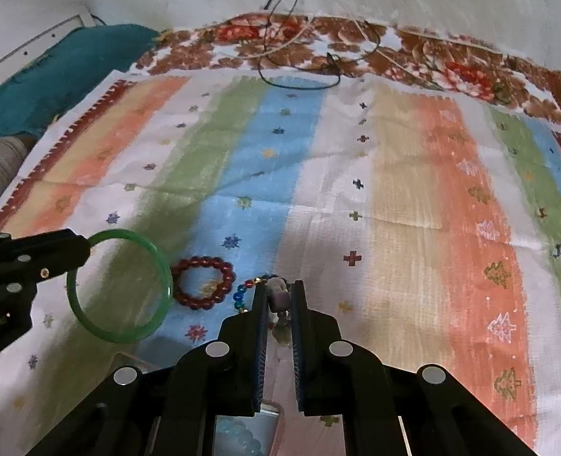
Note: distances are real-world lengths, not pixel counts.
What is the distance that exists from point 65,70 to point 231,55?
493 mm

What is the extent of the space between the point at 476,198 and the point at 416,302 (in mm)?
205

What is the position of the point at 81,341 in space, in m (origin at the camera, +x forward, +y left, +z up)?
(0.258, 0.220, -0.127)

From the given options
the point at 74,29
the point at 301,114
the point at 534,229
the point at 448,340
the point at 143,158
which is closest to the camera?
the point at 448,340

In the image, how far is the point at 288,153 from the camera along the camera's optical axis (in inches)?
17.45

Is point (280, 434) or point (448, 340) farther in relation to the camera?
point (448, 340)

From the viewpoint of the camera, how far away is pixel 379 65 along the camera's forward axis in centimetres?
62.9

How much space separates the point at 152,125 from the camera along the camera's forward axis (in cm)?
52.8

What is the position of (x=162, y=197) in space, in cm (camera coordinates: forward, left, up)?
(39.9, 16.8, 4.3)

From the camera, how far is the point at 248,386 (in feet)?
0.22

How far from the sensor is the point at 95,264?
328mm

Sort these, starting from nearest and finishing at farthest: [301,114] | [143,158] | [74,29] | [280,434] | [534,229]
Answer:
[280,434] → [534,229] → [143,158] → [301,114] → [74,29]

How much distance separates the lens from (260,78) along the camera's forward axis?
622 millimetres

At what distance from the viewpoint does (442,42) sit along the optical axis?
0.65 metres

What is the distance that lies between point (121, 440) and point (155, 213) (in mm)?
372

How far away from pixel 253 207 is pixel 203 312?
5.81 inches

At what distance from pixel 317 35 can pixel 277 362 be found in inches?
32.98

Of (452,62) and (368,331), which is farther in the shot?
(452,62)

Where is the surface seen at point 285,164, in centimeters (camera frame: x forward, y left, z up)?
(42.6, -0.8, 9.3)

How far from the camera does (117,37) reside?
707mm

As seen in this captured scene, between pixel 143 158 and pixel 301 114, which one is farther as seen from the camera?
pixel 301 114

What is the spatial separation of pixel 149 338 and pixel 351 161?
34.8 centimetres

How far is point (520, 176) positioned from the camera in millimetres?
398
